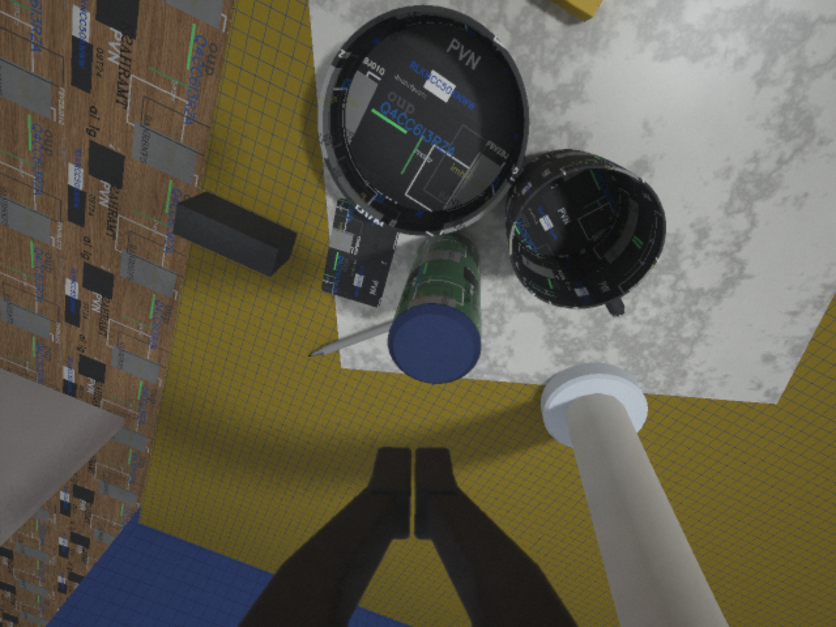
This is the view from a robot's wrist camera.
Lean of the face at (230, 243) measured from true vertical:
90 degrees
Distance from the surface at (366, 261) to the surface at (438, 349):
15.1 cm
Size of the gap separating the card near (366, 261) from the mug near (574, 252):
8.1 cm
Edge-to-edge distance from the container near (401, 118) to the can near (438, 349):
1.4 cm
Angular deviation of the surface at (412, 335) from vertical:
90 degrees
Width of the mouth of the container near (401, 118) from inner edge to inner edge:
12.2 cm
